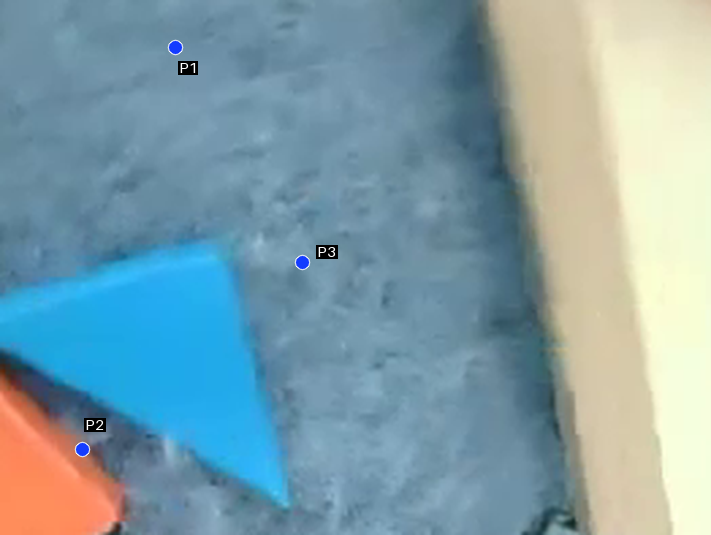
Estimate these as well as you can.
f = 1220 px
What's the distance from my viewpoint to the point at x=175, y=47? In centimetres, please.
About 15.1 cm
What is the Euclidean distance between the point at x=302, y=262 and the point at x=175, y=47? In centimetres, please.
About 3.1 cm
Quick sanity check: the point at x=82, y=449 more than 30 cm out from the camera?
No
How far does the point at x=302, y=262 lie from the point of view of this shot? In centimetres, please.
About 15.7 cm
